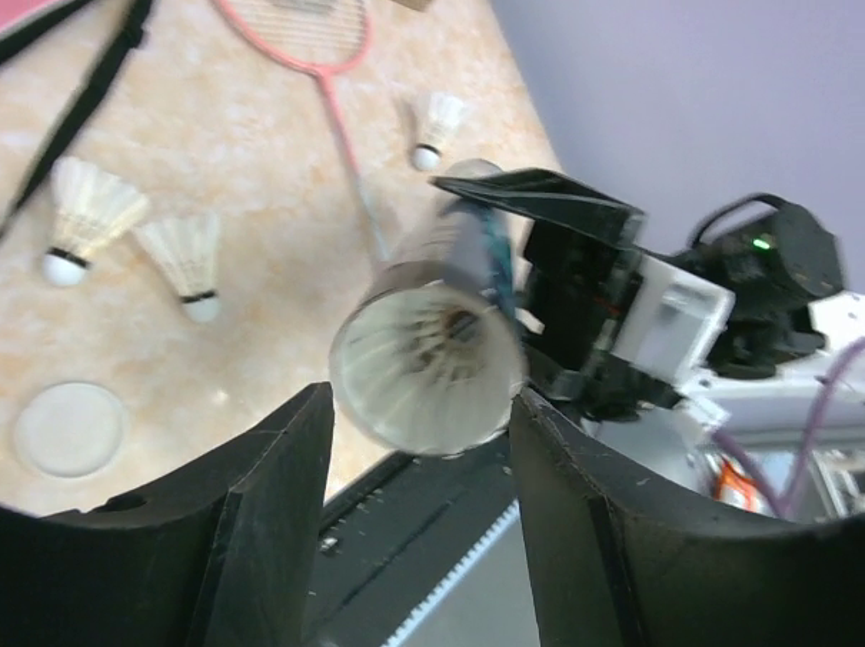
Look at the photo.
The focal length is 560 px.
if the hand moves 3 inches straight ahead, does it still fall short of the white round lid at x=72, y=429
Yep
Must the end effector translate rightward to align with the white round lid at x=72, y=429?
Nope
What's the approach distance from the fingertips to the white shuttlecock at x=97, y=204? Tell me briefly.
Approximately 9 inches.
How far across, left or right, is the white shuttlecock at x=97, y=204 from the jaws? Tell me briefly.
Just about 9 inches to the left.
